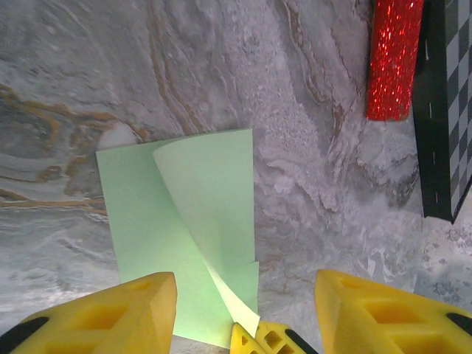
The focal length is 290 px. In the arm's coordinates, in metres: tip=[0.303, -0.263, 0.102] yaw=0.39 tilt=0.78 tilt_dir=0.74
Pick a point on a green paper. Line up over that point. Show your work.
Green paper: at (147, 221)
Where the gripper would land: (134, 218)
Error right in the picture ≈ 0.007 m
Error up in the picture ≈ -0.004 m
Picture right, in the arm's axes = (cos(yaw), sin(yaw)) = (cos(0.39), sin(0.39)) = (0.925, 0.380)
Picture up, in the arm's axes = (-sin(yaw), cos(yaw)) = (-0.380, 0.925)
Move = error right · picture right + error up · picture up = 0.007 · (0.925, 0.380) + (-0.004) · (-0.380, 0.925) = (0.008, -0.001) m
New position = tip + move = (0.303, -0.263) + (0.008, -0.001) = (0.311, -0.264) m
Distance to move = √(0.008² + (-0.001)²) = 0.008 m
Lined up to begin with (within 0.02 m)? 0.008 < 0.02, so yes
